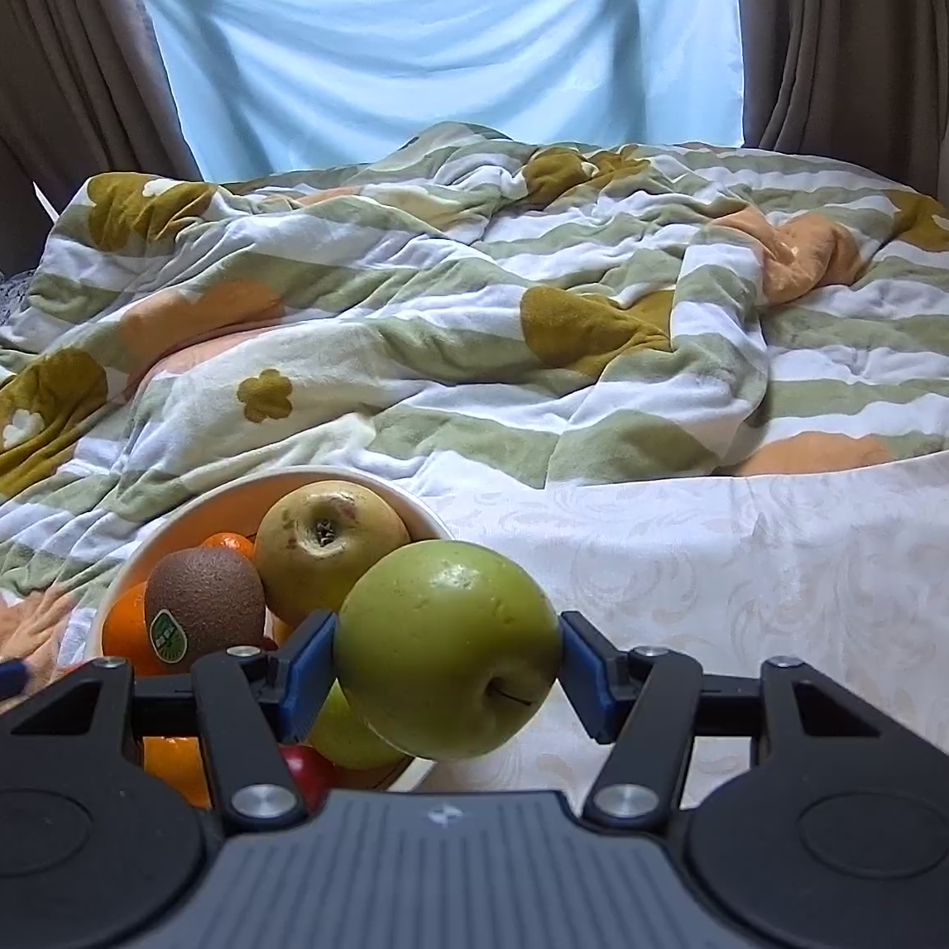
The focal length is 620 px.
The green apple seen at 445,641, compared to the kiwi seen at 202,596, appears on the right side in the image.
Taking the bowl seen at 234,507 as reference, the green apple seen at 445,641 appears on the right side in the photo.
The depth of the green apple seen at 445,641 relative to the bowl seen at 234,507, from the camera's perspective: closer.
